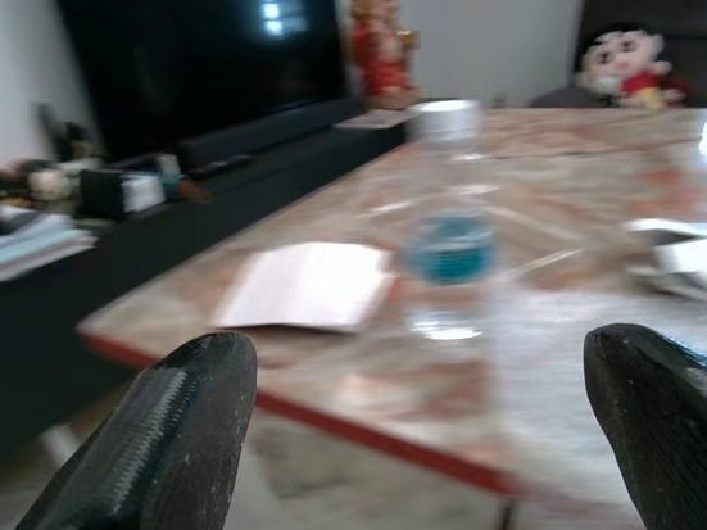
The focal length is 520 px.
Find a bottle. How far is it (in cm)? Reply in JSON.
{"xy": [449, 253], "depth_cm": 29.2}
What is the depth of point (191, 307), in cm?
39.6
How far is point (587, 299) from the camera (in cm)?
32.6
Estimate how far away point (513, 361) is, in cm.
27.3
